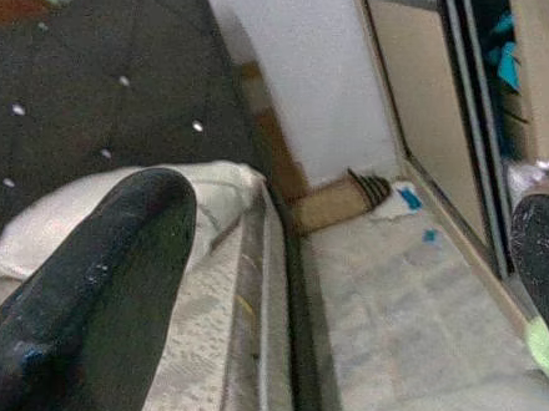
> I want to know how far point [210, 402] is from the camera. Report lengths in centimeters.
About 65 centimeters.
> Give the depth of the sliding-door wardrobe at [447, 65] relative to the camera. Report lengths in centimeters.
About 90 centimeters.
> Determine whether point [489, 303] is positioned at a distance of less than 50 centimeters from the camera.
No.
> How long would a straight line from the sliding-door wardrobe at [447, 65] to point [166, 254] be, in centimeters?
About 92 centimeters.
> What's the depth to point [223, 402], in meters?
About 0.64 meters.
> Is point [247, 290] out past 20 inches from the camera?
Yes.
